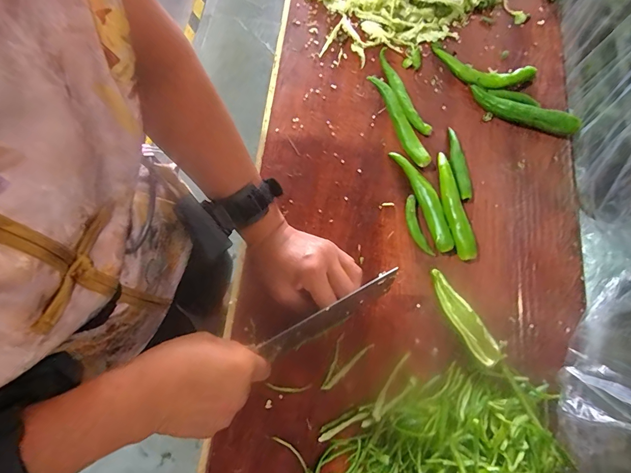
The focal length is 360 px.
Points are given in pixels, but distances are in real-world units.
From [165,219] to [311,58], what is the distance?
301 mm

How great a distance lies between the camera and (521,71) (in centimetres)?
46.9

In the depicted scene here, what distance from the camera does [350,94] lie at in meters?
0.491

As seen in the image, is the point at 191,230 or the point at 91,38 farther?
the point at 191,230

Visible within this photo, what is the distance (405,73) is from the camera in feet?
1.650

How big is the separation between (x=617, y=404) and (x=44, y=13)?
19.98 inches

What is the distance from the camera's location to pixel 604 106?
0.416 metres

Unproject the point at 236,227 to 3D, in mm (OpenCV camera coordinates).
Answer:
(-83, -10, 383)

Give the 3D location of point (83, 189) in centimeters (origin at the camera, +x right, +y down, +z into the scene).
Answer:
(-13.8, -2.8, 21.7)

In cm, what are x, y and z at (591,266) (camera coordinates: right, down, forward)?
(32.1, 3.5, 42.3)

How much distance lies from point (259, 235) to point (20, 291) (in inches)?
8.61

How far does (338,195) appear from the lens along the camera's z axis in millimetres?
456

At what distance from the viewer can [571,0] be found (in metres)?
0.504

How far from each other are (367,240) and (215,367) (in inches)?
9.12

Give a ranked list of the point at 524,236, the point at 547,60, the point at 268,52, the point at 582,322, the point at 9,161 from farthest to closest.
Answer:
the point at 268,52 > the point at 547,60 > the point at 524,236 > the point at 582,322 > the point at 9,161

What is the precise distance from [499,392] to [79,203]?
41.0 centimetres

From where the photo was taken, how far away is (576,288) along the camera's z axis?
16.40 inches

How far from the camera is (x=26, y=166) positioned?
0.628ft

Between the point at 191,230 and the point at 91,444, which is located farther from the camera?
the point at 191,230

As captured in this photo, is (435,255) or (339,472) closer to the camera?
(339,472)

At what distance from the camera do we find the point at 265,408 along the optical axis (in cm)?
38.7

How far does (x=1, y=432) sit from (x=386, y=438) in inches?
12.26

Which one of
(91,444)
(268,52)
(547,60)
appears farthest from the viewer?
(268,52)
